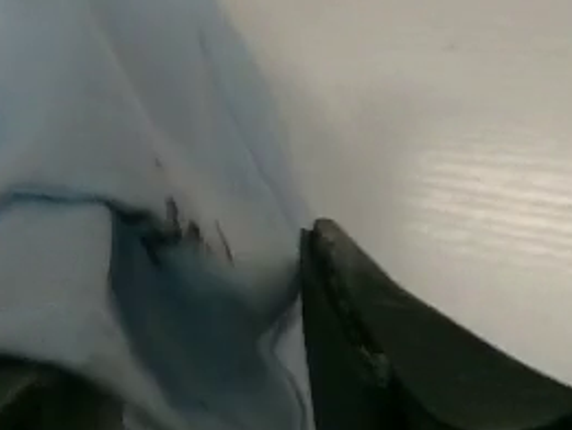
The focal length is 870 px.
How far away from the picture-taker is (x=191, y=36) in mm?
301

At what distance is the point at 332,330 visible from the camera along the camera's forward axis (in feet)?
0.32

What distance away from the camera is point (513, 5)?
31.2 cm

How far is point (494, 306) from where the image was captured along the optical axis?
318 mm

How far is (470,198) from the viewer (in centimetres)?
31.7

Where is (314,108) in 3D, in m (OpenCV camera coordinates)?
(0.010, -0.040, 0.320)

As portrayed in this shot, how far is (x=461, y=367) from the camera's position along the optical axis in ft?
0.28

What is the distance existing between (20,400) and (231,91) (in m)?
0.24

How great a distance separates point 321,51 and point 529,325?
12.3 cm

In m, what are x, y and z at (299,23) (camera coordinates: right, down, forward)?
(0.005, -0.072, 0.319)

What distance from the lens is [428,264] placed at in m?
0.32

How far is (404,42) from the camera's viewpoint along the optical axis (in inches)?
12.45

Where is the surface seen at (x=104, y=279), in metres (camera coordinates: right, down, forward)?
(-0.024, 0.008, 0.113)

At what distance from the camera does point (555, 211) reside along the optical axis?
31.5cm
